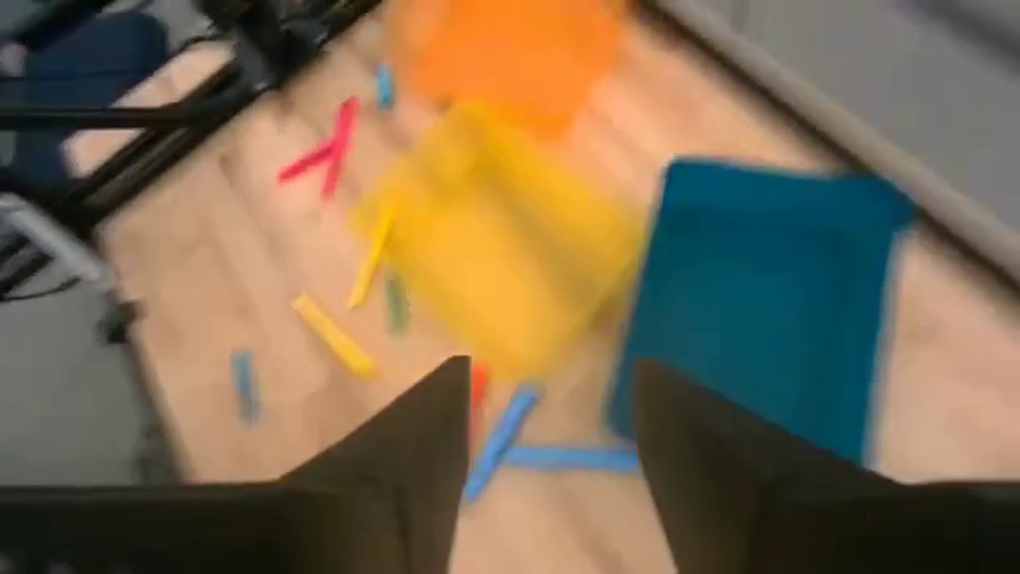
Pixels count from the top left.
the yellow bin at (x=515, y=246) real width:
26.4 cm
depth to the blue bin at (x=756, y=313):
46.8 cm
